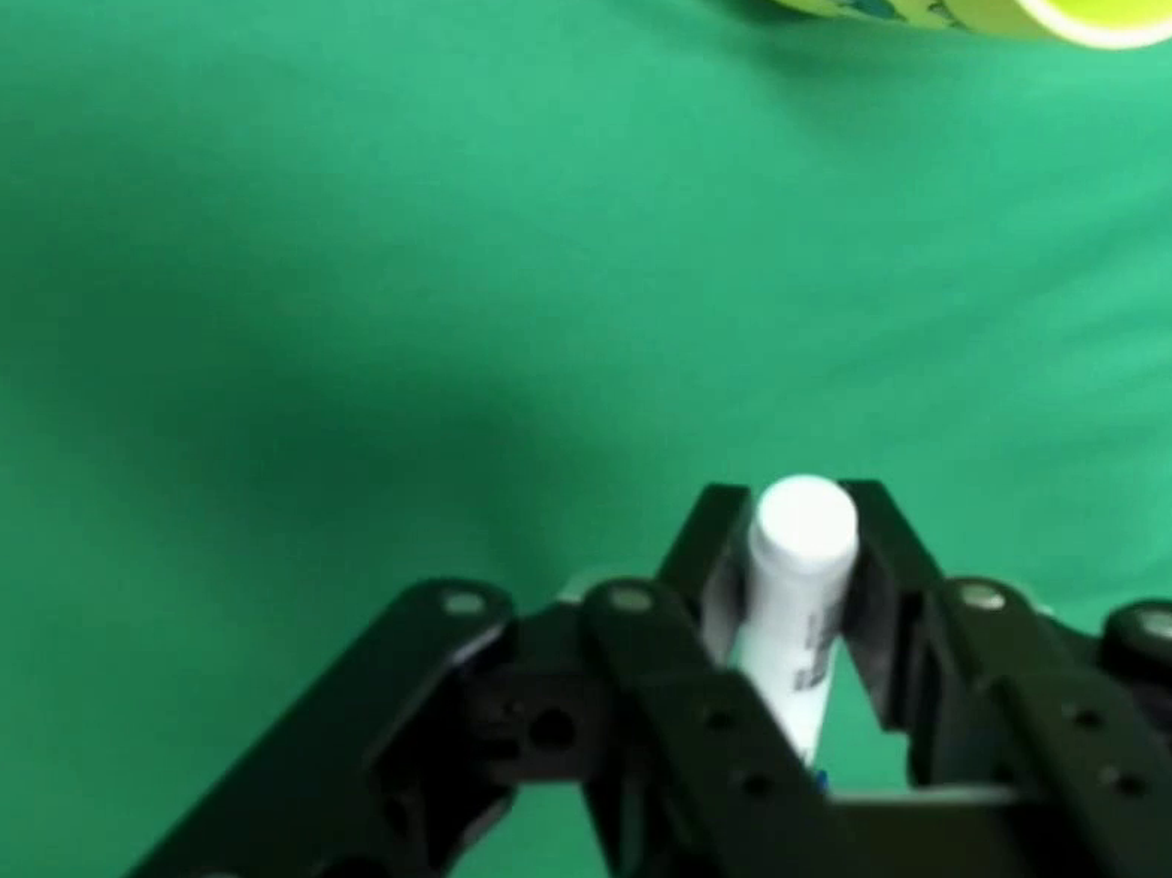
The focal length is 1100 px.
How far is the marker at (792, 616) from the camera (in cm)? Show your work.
True size: about 1.4 cm
Edge pixels: (744, 607), (840, 626)
Size in the image = sqrt((840 - 744)^2 + (626 - 607)^2) = 98 px
Depth = focal length * true size / size in the image = 1100 * 1.4 / 98 = 15.7 cm
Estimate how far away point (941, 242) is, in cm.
31.5
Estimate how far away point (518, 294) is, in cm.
27.2
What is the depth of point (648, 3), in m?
0.257
